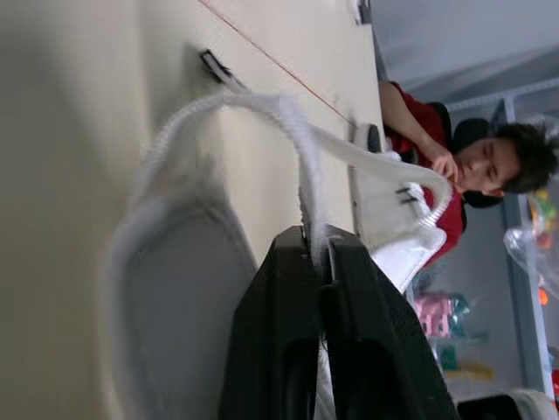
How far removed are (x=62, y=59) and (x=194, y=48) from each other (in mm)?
64

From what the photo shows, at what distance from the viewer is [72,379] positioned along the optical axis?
0.085 metres

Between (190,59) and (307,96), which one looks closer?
(190,59)

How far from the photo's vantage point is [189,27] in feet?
0.476

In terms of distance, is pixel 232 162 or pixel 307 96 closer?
pixel 232 162

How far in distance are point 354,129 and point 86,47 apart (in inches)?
13.74

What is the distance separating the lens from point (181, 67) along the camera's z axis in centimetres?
13.8

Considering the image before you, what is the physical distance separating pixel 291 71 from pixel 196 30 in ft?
0.358

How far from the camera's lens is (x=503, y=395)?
18.8 centimetres

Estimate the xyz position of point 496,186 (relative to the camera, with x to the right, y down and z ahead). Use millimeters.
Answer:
(642, -72, 1012)

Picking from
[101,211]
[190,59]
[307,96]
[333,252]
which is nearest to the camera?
[333,252]

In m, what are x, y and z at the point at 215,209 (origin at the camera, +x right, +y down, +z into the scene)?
(-0.023, 0.000, 0.124)

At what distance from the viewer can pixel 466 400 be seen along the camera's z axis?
0.202 metres

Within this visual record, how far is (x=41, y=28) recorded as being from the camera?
9.0 centimetres

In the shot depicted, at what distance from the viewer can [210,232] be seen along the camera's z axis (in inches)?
4.41

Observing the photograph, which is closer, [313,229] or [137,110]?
[313,229]

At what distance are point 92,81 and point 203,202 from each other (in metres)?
0.050

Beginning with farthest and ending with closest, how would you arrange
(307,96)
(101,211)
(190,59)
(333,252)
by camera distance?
(307,96) → (190,59) → (101,211) → (333,252)

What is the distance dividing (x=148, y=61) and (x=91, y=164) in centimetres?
4.8

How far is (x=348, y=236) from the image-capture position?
7.9cm

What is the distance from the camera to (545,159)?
93.8 cm

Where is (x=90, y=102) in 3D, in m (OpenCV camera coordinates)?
(-0.056, -0.032, 0.100)
